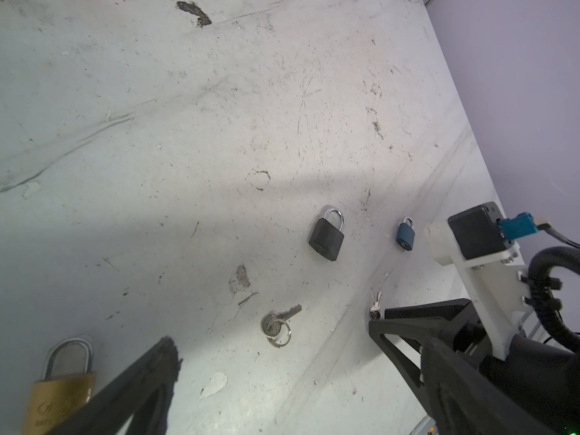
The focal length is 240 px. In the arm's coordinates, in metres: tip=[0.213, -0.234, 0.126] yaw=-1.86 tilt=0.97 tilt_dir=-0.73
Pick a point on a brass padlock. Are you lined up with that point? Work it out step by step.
Brass padlock: at (61, 394)
Going straight down, the gripper lands at: (222, 338)
Error right in the image ≈ -0.082 m
Error up in the image ≈ -0.021 m
Image right, in the arm's axes = (cos(yaw), sin(yaw)) = (cos(-1.86), sin(-1.86)) = (-0.285, -0.958)
Image up, in the arm's axes = (-sin(yaw), cos(yaw)) = (0.958, -0.285)
Move = error right × image right + error up × image up = -0.082 × (-0.285, -0.958) + (-0.021) × (0.958, -0.285) = (0.003, 0.085) m
Goal = tip + move = (0.213, -0.234) + (0.003, 0.085) = (0.216, -0.149) m
Distance to move = √(0.003² + 0.085²) = 0.085 m
Lined up (within 0.02 m)? 0.085 ≥ 0.02, so no
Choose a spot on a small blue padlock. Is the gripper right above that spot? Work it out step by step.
Small blue padlock: at (406, 233)
Going straight down, the gripper lands at: (222, 338)
Error right in the image ≈ 0.218 m
Error up in the image ≈ 0.106 m
Image right, in the arm's axes = (cos(yaw), sin(yaw)) = (cos(-1.86), sin(-1.86)) = (-0.285, -0.958)
Image up, in the arm's axes = (-sin(yaw), cos(yaw)) = (0.958, -0.285)
Move = error right × image right + error up × image up = 0.218 × (-0.285, -0.958) + 0.106 × (0.958, -0.285) = (0.039, -0.239) m
Goal = tip + move = (0.213, -0.234) + (0.039, -0.239) = (0.252, -0.473) m
Distance to move = √(0.039² + (-0.239)²) = 0.242 m
Lined up (within 0.02 m)? 0.242 ≥ 0.02, so no
